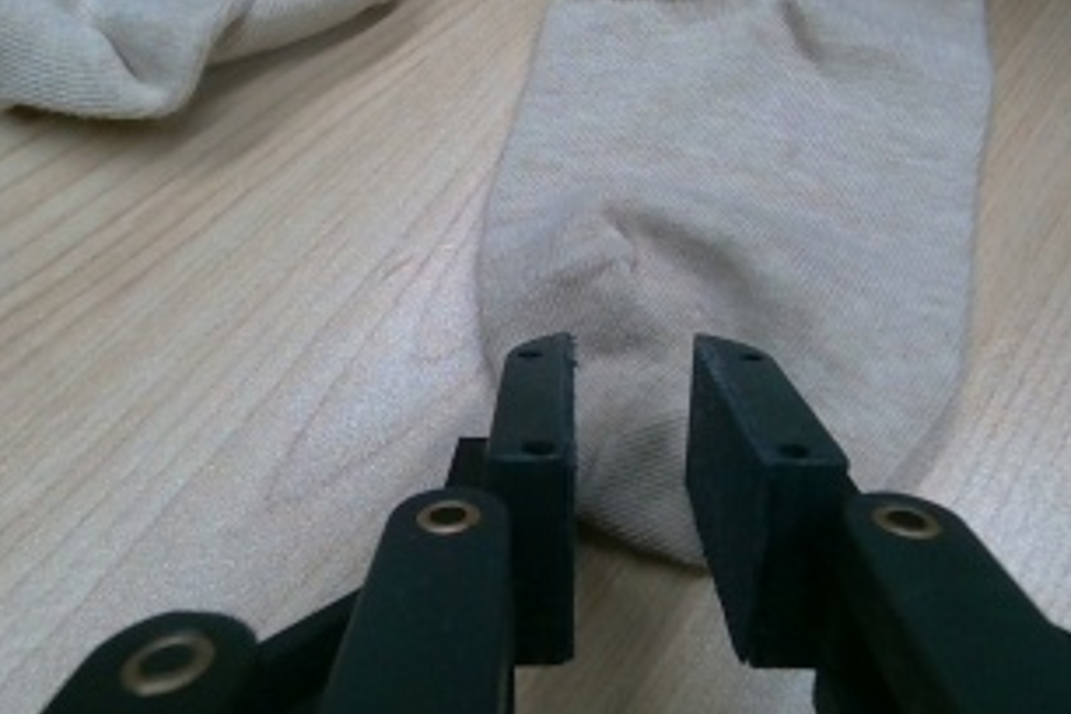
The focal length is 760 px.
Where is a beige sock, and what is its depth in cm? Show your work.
Pixel: (733, 197)
Endpoints: (484, 250), (971, 250)
Span in the image = 971 − 484 = 487 px
Actual span ≈ 8.3 cm
Depth = focal length × actual span ÷ span in the image = 760 × 8.3 ÷ 487 = 13.0 cm
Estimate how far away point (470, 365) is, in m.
0.121
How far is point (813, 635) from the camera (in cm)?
7.5
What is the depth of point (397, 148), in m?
0.140
